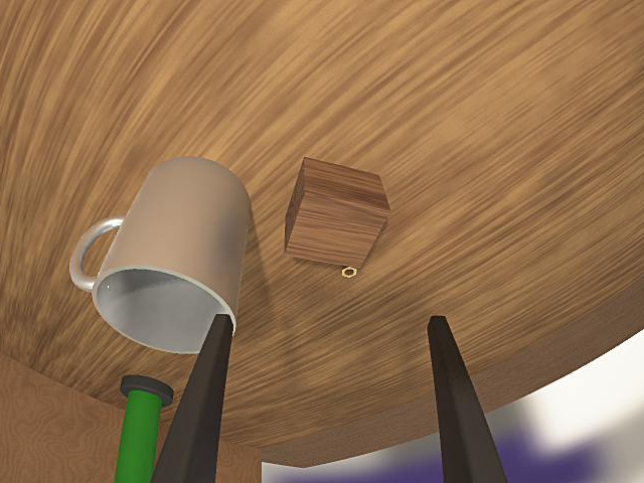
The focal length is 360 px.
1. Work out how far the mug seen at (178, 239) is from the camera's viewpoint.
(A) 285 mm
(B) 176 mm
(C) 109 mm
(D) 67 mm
B
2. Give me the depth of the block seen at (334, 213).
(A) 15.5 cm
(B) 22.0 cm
B
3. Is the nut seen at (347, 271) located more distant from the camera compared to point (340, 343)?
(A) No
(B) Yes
A
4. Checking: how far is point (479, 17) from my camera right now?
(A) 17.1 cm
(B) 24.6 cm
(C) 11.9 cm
A
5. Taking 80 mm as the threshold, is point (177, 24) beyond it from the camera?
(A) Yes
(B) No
A
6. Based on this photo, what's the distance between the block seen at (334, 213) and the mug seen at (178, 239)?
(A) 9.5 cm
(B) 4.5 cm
A
